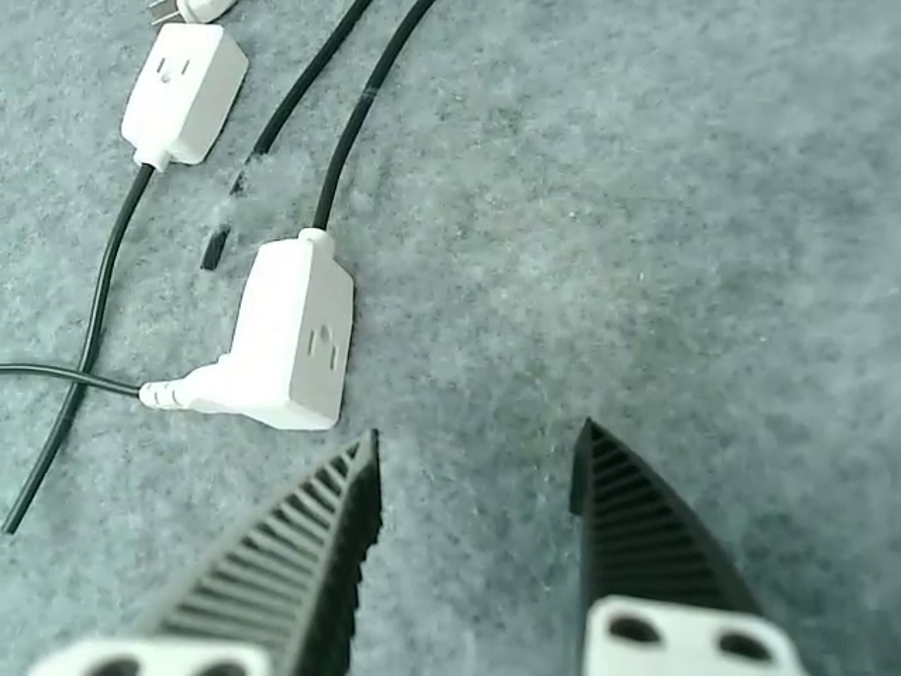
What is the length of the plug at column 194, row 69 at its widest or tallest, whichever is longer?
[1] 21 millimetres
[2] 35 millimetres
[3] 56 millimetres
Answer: 3
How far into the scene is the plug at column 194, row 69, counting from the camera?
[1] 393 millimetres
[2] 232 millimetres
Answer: 2
